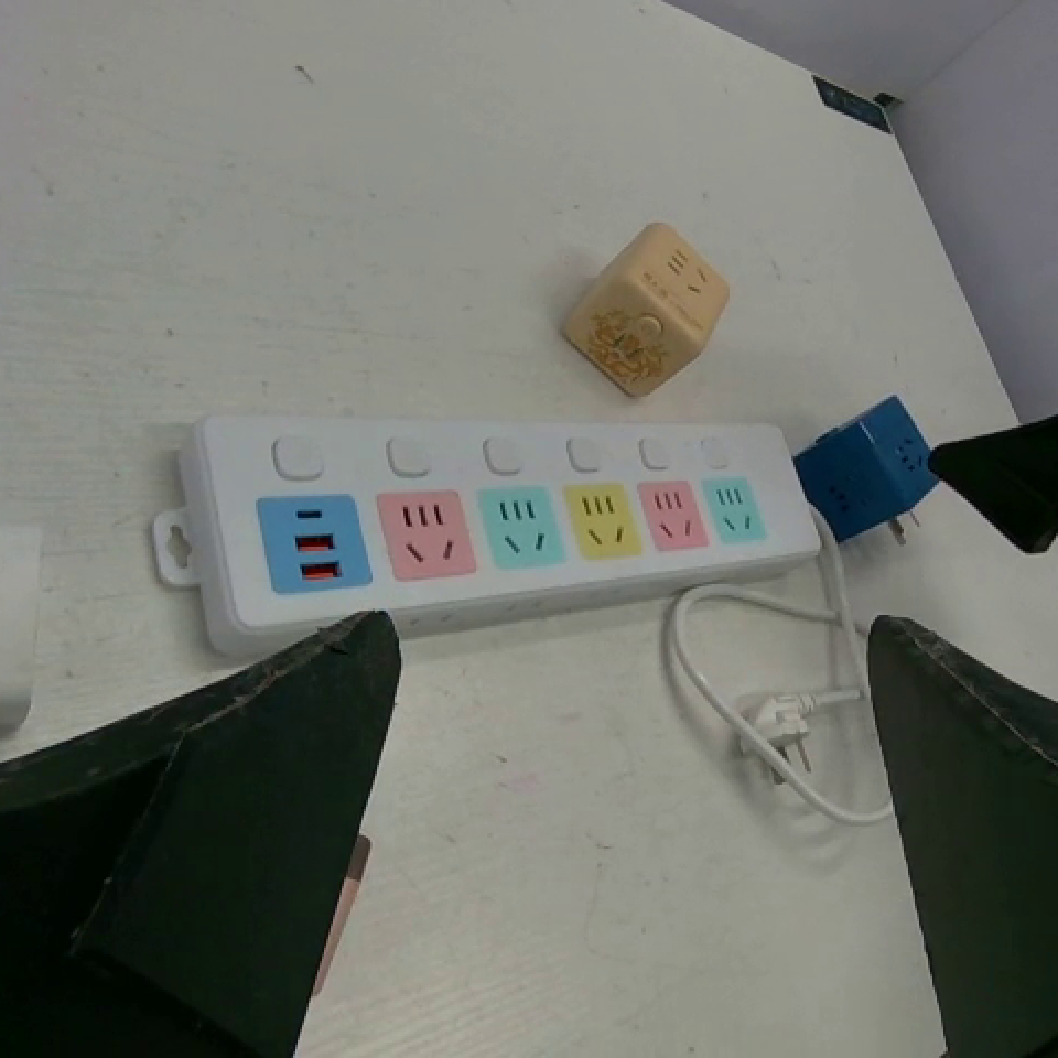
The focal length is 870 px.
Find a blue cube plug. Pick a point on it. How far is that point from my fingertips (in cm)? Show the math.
Where the fingertips would meet: at (629, 635), depth ~ 14.9 cm
Blue cube plug: at (865, 474), depth ~ 49.1 cm
Ahead = object depth - fingertip depth = 49.1 - 14.9 = 34.2 cm
Right of the fingertips ~ 12.1 cm
Down from the fingertips ~ -5.2 cm
Distance = sqrt(ahead**2 + right**2 + down**2) = sqrt(34.2**2 + 12.1**2 + (-5.2)**2) = 36.6 cm
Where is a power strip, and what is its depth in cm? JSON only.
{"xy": [311, 523], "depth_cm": 29.3}
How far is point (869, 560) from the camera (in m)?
0.544
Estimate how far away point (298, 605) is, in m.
0.281
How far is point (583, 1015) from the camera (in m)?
0.323
